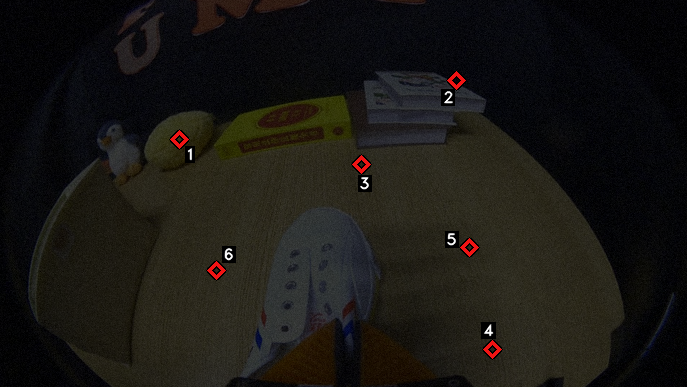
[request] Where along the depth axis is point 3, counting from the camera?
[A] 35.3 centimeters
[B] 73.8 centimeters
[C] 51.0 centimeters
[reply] [A] 35.3 centimeters
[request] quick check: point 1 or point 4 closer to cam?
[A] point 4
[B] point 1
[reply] [A] point 4
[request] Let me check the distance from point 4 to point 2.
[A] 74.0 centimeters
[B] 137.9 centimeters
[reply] [A] 74.0 centimeters
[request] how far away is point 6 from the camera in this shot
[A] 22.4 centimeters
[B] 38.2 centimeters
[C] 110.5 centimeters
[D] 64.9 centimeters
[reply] [A] 22.4 centimeters
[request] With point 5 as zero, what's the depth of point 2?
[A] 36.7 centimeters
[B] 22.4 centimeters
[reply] [A] 36.7 centimeters
